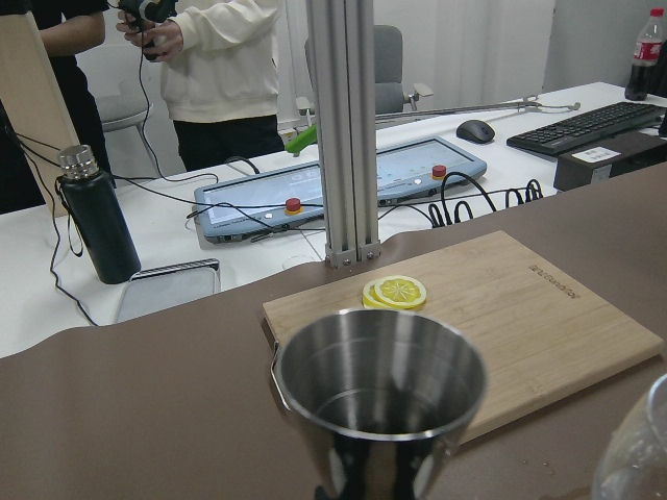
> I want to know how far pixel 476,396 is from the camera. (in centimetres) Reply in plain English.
Pixel 476,396 sits about 16.8 cm away.
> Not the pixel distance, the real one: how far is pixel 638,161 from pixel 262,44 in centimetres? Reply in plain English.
That's roughly 98.9 cm.
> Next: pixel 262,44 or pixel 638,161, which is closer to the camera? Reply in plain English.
Closer: pixel 638,161
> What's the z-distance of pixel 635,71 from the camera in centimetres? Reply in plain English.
I'd estimate 135.8 cm.
